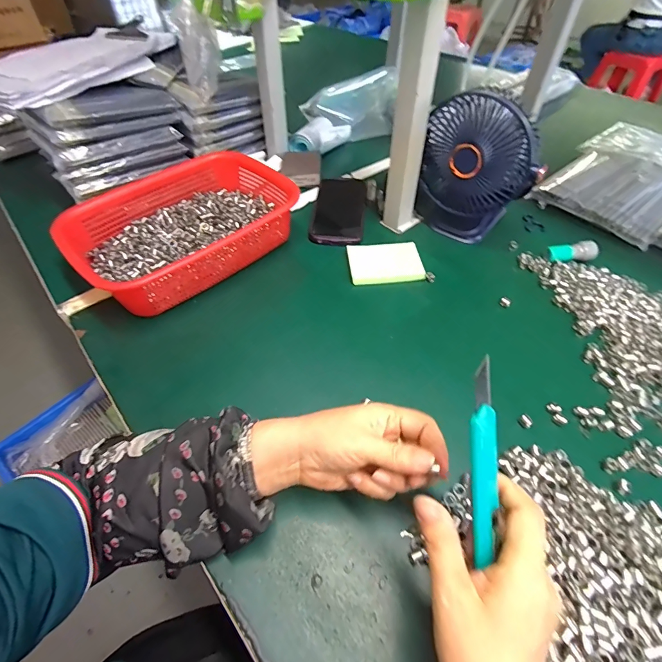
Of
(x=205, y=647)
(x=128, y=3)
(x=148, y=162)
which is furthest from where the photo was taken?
(x=128, y=3)

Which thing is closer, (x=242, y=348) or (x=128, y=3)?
(x=242, y=348)

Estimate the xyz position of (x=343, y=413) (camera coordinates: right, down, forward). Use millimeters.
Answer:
(9, 61, 289)

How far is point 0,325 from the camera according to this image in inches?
66.27

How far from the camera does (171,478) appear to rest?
281mm

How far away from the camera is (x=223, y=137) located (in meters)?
0.65

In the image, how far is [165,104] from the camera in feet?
1.95

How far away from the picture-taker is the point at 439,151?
1.645ft

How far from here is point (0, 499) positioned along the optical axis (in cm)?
25.0

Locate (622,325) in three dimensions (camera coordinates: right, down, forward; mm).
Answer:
(332, -7, 443)

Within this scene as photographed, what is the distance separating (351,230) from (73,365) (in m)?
1.88

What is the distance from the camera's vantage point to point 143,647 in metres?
0.45

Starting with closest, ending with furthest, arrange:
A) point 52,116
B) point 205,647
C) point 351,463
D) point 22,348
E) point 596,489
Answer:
point 351,463 < point 596,489 < point 205,647 < point 52,116 < point 22,348

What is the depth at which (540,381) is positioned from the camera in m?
0.41

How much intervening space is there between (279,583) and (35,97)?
2.175 feet

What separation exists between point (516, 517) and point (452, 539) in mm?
40

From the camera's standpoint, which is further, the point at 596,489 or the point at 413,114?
the point at 413,114

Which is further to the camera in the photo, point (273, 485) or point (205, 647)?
point (205, 647)

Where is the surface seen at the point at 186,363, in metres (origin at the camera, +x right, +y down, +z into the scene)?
(-0.171, 0.038, 0.449)

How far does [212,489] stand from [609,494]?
12.43 inches

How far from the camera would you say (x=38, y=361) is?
1.78 meters

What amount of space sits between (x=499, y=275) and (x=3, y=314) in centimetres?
205.2

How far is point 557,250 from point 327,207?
1.089 ft
